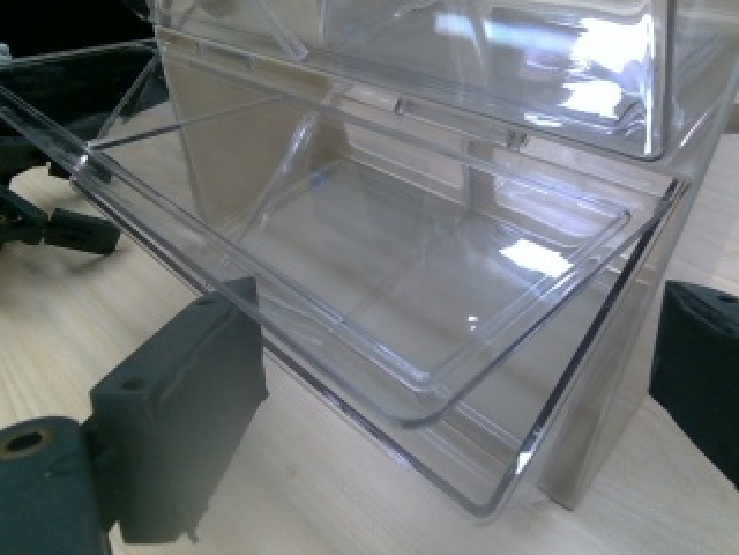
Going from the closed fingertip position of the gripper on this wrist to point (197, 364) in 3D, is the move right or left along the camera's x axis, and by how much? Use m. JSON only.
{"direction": "left", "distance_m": 0.043}

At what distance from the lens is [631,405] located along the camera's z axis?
18.6 centimetres

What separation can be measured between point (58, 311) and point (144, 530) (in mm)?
300

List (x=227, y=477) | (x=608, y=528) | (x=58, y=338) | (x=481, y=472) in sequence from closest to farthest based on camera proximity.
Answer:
1. (x=608, y=528)
2. (x=481, y=472)
3. (x=227, y=477)
4. (x=58, y=338)

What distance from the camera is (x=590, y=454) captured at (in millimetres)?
166

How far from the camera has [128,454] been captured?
0.068 meters

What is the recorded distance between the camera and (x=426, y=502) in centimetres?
19.6

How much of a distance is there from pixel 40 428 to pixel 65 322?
0.287 meters

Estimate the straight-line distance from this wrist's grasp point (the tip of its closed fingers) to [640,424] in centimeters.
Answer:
13.9

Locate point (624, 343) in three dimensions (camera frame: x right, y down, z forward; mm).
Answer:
(69, 18, 130)

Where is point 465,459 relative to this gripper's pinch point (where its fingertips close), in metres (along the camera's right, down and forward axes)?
(0.021, 0.068, 0.093)

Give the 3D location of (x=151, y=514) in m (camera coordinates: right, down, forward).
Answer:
(-0.029, 0.032, 0.071)

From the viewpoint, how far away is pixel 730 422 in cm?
7.3

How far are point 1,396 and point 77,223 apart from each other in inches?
4.39

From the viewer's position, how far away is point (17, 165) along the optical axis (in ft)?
1.245

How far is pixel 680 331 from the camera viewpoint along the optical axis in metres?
0.082

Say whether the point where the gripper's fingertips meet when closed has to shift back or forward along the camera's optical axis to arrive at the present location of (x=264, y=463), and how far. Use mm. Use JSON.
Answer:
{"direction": "forward", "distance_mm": 111}

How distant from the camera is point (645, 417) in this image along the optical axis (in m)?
0.200

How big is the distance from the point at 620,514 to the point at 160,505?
0.171m

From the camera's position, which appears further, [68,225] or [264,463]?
[68,225]

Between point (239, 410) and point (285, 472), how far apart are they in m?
0.144

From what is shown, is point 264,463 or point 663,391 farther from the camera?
point 264,463

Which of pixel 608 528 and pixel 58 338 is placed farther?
pixel 58 338

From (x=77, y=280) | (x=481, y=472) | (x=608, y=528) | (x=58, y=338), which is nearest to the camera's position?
(x=608, y=528)

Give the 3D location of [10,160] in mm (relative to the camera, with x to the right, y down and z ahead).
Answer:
(-249, -81, 371)

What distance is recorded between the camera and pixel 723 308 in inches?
3.02

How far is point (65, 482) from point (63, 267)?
1.141 ft
